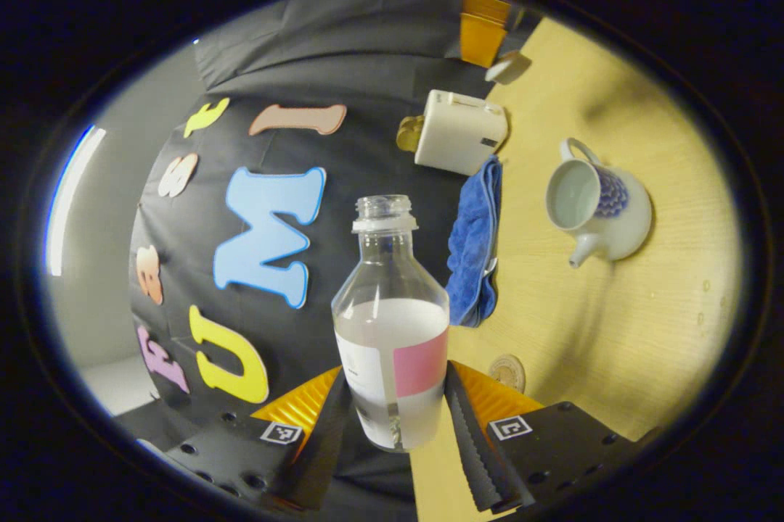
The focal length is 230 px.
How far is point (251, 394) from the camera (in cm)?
51.0
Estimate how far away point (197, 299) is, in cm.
53.1
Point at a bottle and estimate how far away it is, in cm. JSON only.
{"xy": [390, 325], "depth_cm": 9.3}
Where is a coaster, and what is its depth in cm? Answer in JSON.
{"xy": [507, 372], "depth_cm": 24.7}
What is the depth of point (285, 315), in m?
0.525
